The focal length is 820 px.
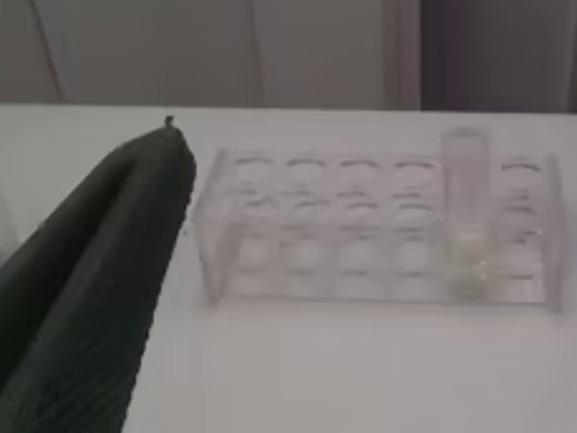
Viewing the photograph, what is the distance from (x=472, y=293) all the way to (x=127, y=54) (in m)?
1.188

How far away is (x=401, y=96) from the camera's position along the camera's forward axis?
4.098 feet

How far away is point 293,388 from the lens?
0.503 m

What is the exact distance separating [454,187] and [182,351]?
201mm

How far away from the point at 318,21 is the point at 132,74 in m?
0.462

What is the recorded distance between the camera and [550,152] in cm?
66.2

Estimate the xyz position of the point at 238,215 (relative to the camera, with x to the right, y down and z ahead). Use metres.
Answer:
(-0.030, -0.001, 0.540)

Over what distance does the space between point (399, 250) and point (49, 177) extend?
1.017ft

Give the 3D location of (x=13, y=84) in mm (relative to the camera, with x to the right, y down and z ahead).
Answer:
(-502, -248, 1634)

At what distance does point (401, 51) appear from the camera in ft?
3.947

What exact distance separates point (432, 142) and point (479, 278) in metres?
0.176

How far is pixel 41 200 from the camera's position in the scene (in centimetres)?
68.5

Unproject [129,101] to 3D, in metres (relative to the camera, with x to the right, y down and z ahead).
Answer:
(-0.299, -0.223, 1.662)

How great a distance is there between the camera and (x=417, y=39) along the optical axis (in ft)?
3.951

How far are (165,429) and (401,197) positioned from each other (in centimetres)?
20.2

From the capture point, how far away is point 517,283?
21.39 inches

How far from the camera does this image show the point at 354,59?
49.88 inches

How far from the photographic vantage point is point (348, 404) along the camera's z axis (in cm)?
48.8
